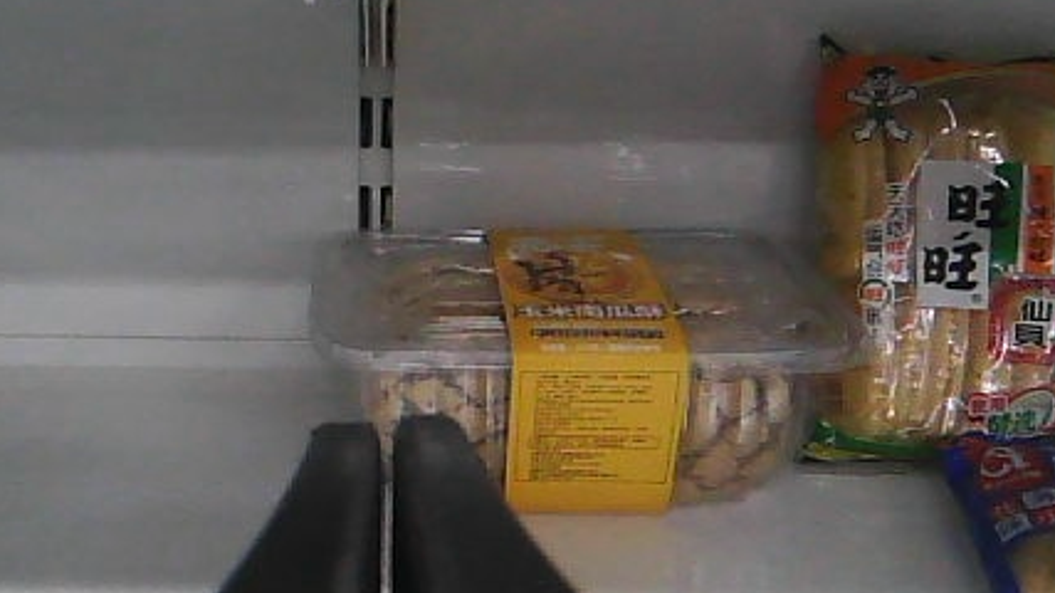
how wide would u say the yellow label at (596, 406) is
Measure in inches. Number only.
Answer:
3
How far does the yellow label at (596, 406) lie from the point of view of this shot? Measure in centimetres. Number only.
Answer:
51
